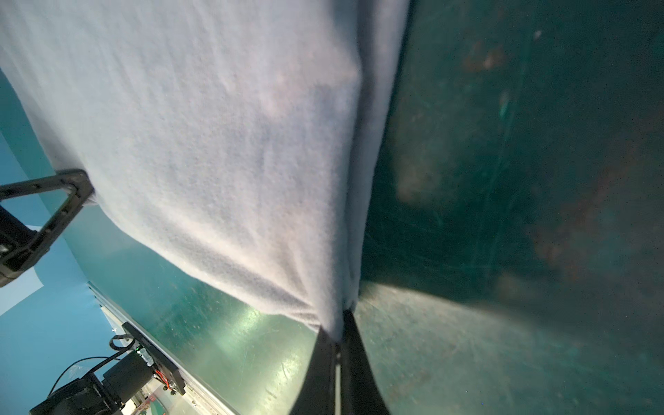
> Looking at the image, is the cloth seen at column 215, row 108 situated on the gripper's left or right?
Left
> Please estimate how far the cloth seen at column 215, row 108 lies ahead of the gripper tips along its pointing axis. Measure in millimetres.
14 millimetres
